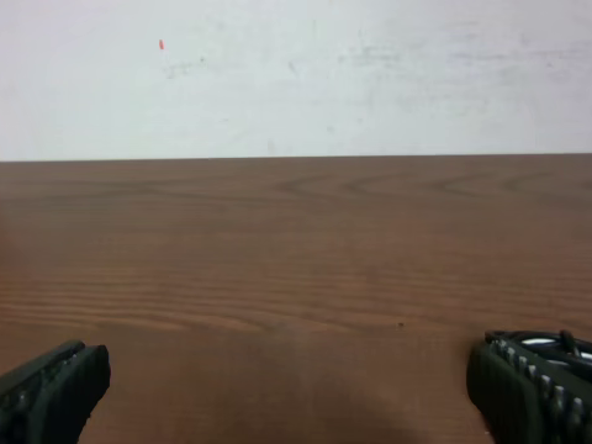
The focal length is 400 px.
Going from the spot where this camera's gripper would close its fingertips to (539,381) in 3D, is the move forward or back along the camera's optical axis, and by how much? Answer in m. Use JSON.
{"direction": "back", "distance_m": 0.021}

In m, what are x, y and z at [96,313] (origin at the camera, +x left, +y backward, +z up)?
(0.173, -0.344, -0.080)

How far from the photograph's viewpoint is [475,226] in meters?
0.441

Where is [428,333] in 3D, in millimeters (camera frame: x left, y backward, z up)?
(-104, -315, -88)

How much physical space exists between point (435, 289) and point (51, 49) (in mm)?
591

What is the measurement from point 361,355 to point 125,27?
0.515 metres

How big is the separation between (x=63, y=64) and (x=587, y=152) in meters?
0.775

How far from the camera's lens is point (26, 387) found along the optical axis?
2.60 inches

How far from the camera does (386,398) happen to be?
0.268m

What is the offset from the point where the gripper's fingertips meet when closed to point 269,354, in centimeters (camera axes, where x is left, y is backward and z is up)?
(1.8, -20.6, -6.6)

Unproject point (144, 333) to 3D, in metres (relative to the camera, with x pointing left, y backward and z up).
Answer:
(0.123, -0.323, -0.091)

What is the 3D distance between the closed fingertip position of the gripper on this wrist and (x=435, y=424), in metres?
0.204

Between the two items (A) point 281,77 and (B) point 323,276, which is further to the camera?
(A) point 281,77

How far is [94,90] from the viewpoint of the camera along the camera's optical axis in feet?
1.904

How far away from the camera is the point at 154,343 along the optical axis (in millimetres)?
314

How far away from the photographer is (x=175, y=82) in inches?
22.37

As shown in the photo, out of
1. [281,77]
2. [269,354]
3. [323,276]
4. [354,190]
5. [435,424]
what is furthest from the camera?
[281,77]

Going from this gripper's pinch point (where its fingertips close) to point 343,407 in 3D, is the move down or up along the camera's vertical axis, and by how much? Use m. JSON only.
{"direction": "down", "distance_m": 0.089}

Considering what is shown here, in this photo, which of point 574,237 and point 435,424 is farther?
point 574,237

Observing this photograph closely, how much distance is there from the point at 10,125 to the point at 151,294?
0.456m

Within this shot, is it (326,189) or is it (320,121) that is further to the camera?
(320,121)

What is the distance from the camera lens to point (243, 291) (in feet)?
1.192

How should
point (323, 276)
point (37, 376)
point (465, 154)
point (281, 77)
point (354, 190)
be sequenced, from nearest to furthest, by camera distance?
point (37, 376)
point (323, 276)
point (354, 190)
point (281, 77)
point (465, 154)

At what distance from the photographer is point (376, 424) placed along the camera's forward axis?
253 millimetres

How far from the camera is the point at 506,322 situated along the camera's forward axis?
0.322 m

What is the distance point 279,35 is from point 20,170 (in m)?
0.448

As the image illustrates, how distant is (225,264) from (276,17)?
335 mm
